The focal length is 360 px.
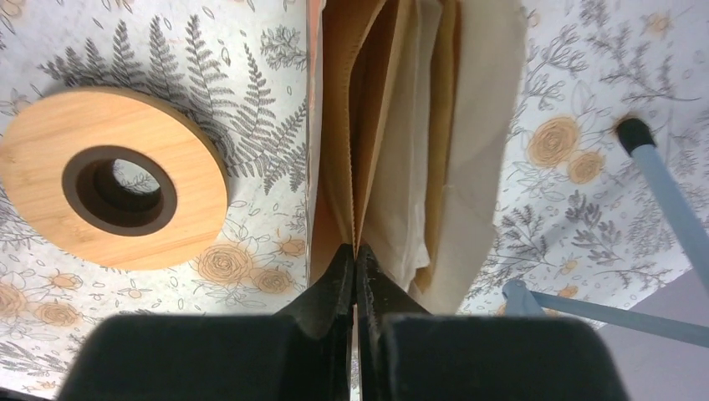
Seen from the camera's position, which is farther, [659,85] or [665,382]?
[665,382]

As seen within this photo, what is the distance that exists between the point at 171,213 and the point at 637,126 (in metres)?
0.320

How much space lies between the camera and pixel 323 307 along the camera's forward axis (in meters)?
0.080

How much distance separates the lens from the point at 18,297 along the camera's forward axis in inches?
10.76

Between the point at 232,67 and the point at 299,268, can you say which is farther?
the point at 299,268

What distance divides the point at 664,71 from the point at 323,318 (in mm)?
301

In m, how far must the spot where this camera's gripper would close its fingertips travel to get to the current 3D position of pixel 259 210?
0.133

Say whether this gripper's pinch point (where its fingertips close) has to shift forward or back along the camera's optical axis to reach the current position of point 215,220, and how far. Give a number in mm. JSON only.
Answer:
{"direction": "forward", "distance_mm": 82}

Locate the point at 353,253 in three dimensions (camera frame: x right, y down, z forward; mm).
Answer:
(-2, 17, 127)

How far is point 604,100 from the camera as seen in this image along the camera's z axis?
0.252 meters

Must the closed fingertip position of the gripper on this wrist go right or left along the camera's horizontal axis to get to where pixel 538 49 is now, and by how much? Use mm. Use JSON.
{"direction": "right", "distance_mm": 115}

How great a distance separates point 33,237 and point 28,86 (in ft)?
0.359

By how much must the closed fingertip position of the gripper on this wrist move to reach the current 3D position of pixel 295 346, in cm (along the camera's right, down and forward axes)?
(-0.5, -0.5, -11.5)

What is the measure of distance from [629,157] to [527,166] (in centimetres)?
6.8

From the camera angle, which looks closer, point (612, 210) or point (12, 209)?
point (12, 209)

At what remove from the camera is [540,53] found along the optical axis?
0.750 feet

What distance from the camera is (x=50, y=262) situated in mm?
261

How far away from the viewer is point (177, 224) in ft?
0.751

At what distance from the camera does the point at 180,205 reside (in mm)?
222

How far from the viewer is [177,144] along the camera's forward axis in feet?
0.664

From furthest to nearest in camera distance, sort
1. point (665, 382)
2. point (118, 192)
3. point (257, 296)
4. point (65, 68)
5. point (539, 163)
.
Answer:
point (665, 382) > point (257, 296) > point (539, 163) > point (118, 192) > point (65, 68)

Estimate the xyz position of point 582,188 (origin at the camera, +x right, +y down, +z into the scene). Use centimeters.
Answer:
(18.2, -1.3, 29.1)

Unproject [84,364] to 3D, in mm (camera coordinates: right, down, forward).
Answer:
(-24, 14, 31)

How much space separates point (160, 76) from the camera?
0.206 meters

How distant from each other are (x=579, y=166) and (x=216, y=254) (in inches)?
11.37

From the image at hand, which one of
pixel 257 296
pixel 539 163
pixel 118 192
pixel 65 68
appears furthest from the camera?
pixel 257 296

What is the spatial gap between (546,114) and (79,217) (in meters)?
0.311
